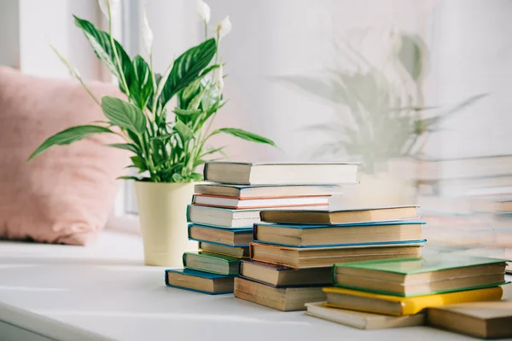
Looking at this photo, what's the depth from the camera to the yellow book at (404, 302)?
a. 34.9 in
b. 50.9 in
b
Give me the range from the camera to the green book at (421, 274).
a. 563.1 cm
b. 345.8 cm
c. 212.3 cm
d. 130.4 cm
d
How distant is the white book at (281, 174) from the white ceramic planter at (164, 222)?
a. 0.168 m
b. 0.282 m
b
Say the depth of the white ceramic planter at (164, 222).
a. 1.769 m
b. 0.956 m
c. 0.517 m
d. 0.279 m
a
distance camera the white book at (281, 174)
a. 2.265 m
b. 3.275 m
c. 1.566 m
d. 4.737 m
c
